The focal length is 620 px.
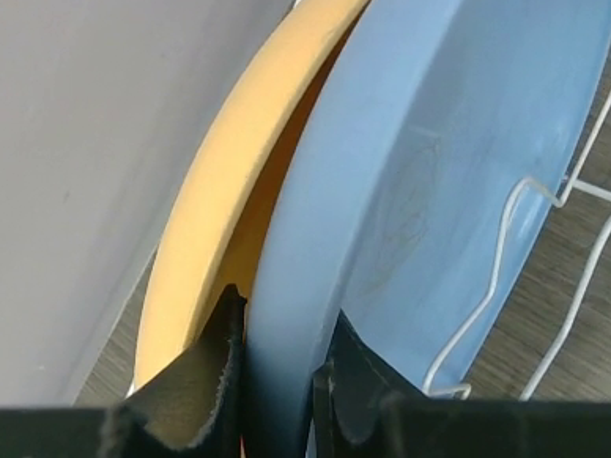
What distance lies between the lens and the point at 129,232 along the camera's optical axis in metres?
0.361

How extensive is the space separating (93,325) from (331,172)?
314 mm

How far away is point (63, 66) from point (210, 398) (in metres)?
0.228

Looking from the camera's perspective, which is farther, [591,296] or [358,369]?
[591,296]

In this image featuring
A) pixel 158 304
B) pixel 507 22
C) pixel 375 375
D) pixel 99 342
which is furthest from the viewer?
pixel 99 342

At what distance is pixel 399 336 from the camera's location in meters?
0.220

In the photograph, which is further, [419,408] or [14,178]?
[14,178]

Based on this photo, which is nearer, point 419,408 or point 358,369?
point 419,408

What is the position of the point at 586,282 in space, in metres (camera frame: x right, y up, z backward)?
(0.121, -0.023, -0.268)

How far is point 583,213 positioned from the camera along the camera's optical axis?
0.271m

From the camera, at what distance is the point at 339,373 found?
92 mm

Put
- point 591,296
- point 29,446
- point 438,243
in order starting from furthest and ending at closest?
point 591,296
point 438,243
point 29,446

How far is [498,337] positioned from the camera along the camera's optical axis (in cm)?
28.1

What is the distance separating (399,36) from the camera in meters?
0.093

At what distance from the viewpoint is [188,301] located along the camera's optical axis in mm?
110

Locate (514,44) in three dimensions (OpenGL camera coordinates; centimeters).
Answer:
(6.4, 5.6, -18.9)

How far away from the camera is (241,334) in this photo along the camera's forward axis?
4.33 inches

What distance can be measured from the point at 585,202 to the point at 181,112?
0.214m

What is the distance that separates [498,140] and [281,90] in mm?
130

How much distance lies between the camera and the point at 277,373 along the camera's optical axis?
10.1 cm

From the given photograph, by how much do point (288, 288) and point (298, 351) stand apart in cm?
1.0

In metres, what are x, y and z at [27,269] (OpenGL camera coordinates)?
(-0.143, -0.021, -0.314)

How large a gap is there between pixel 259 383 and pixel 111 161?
0.807 ft
